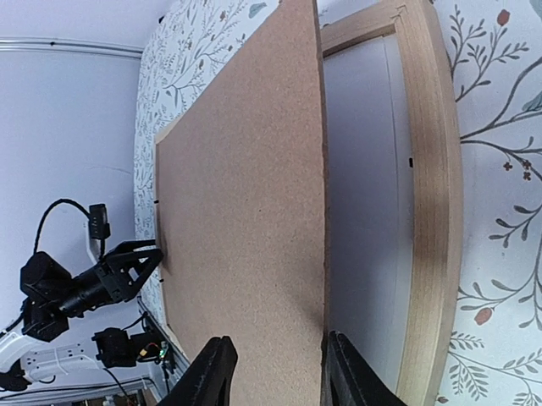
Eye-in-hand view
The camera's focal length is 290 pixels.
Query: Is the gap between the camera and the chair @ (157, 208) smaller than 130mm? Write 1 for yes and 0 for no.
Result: I can't find the chair in this picture.
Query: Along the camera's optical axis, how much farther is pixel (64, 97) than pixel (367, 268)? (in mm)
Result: Estimated 449mm.
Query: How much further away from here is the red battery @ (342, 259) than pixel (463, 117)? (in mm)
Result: I can't see the red battery here.
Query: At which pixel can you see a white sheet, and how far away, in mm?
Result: (364, 212), 171mm
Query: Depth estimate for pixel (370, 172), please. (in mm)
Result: Estimated at 167mm.
